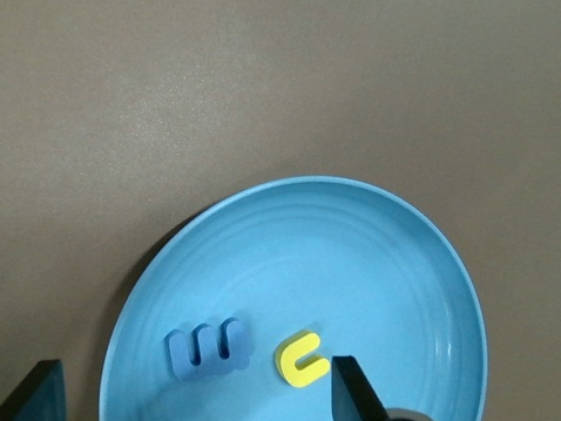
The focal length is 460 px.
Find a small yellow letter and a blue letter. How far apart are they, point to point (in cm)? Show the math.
Small yellow letter: at (304, 366), depth ≈ 22.3 cm
Blue letter: at (205, 351), depth ≈ 20.9 cm
Offset in the image plane ≈ 4.9 cm
Depth offset = 22.3 − 20.9 = 1.4 cm
Distance = √(offset in the image plane² + depth offset²) = √(4.9² + 1.4²) = 5.1 cm
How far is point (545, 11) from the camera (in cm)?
28.4
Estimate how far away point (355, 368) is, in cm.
13.7
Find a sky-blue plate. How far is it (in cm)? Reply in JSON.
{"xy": [296, 333], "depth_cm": 22.7}
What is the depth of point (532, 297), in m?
0.279
